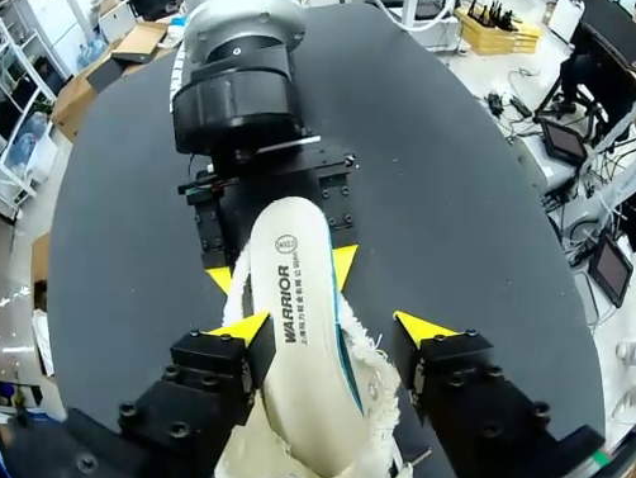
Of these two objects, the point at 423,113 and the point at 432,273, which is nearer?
the point at 432,273

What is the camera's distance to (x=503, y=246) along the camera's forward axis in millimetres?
212

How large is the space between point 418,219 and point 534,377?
0.199 meters

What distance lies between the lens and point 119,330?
0.729ft

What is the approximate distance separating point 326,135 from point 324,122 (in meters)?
0.020

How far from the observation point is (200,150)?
12.8cm

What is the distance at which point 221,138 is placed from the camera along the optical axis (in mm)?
113

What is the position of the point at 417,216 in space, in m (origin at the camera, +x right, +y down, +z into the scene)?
(0.090, -0.020, 0.231)

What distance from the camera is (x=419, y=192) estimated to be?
0.238 m

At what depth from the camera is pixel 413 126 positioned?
26.5 cm

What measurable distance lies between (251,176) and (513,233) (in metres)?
0.244

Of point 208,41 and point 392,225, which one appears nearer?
point 208,41

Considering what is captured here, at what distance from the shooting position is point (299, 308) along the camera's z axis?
5.98 inches

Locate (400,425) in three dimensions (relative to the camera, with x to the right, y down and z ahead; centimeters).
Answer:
(6.5, 15.6, 17.4)

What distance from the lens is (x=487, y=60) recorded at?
4.500 ft

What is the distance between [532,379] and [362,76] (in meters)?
0.402

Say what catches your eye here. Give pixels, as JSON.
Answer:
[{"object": "white insole", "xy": [300, 341]}]
